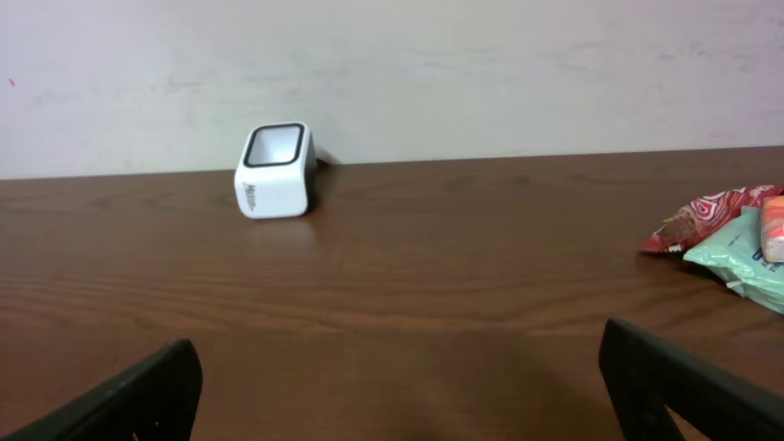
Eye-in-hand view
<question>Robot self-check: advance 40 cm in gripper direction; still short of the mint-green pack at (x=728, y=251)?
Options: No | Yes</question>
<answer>No</answer>
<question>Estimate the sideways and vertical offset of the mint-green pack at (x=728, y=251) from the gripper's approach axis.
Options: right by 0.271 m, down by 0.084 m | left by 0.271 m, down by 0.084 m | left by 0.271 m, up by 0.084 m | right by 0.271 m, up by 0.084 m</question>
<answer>right by 0.271 m, down by 0.084 m</answer>
